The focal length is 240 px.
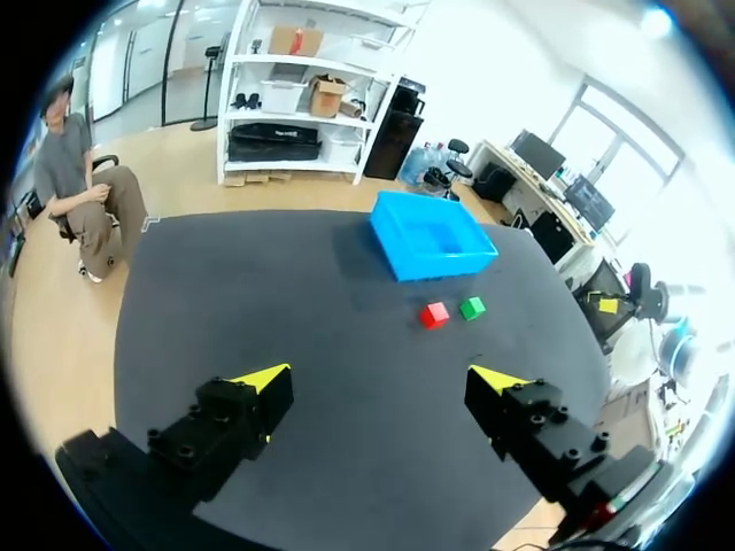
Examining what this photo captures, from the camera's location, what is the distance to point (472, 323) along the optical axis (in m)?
0.412

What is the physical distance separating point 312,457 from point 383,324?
208mm

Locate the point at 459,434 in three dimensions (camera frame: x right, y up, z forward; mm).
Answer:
(114, -216, 276)

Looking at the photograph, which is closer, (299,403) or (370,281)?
(299,403)

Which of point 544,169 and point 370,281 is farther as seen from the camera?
point 544,169

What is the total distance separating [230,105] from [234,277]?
5.267ft

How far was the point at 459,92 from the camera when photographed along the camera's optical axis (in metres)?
1.700

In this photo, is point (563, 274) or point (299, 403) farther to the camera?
point (563, 274)

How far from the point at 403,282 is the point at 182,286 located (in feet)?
1.155

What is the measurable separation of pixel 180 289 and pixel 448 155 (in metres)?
2.563

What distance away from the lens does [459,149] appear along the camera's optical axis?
2.077 metres

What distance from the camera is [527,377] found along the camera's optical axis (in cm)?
37.5

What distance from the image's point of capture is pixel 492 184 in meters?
2.533

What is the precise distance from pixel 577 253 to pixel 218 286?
3195mm

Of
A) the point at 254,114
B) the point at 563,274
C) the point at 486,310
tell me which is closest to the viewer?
the point at 486,310

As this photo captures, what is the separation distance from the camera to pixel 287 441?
0.205 meters

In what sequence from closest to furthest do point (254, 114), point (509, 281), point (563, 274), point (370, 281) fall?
point (370, 281) < point (509, 281) < point (254, 114) < point (563, 274)

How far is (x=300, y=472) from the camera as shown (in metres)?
0.187

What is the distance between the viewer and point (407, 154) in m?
1.960

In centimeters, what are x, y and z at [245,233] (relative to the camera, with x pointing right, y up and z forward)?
(-22.0, 7.8, 35.0)

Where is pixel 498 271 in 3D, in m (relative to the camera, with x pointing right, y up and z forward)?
(0.300, 0.023, 0.550)

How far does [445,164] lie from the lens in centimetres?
217.6

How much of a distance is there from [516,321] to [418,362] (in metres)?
0.278
